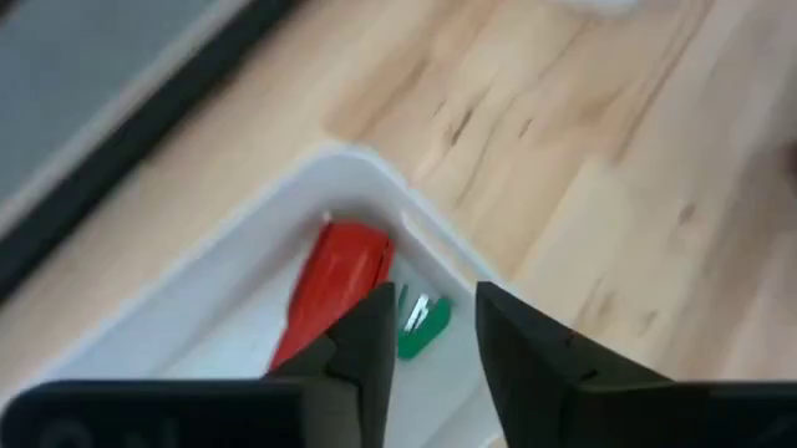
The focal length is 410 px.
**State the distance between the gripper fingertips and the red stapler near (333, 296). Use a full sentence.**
The gap between the jaw tips and the red stapler near (333, 296) is about 8.3 cm.

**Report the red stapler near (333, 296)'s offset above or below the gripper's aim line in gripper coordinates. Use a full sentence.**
For the arm to point straight at the red stapler near (333, 296), its up/down shift in the gripper frame is 3.5 cm down.

